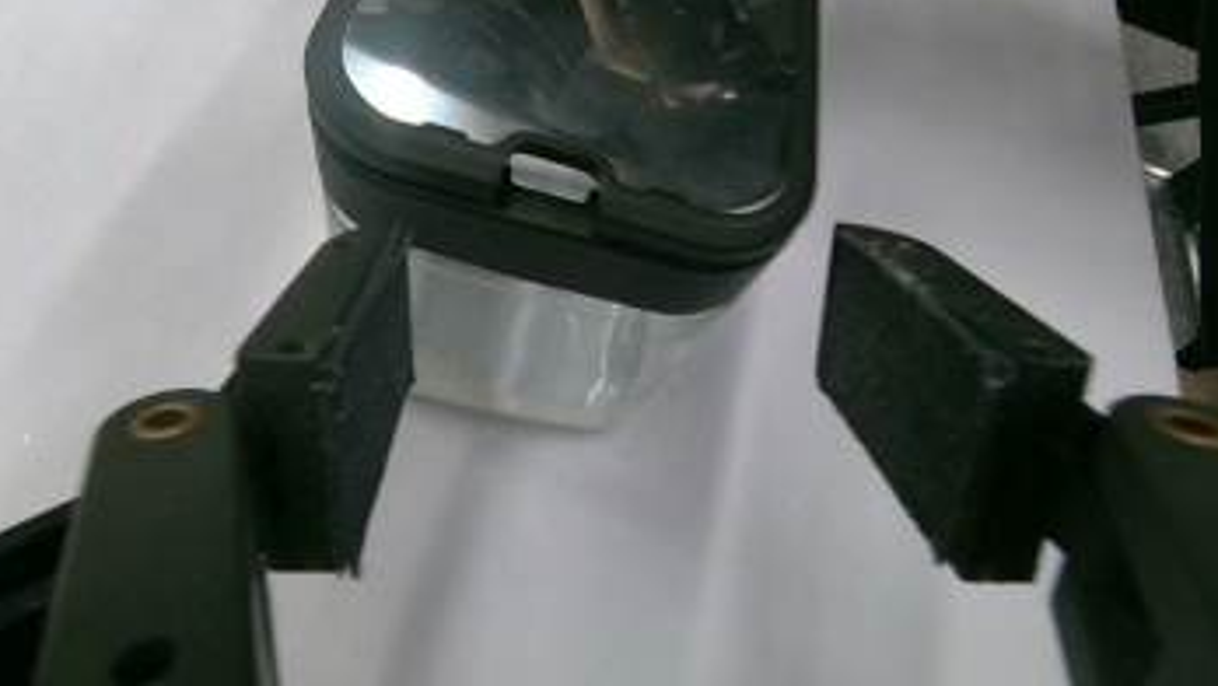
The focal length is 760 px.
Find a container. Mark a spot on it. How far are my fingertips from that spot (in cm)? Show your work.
Where the fingertips would meet: at (610, 279), depth ≈ 11.2 cm
Container: at (561, 50), depth ≈ 11.4 cm
Ahead = object depth − fingertip depth = 11.4 − 11.2 = 0.2 cm
Right of the fingertips ≈ -0.7 cm
Down from the fingertips ≈ -3.4 cm
Total distance = √(ahead² + right² + down²) = √(0.2² + (-0.7)² + (-3.4)²) = 3.5 cm
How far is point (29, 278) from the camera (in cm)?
17.0
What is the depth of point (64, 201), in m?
0.180
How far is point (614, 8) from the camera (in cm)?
12.0
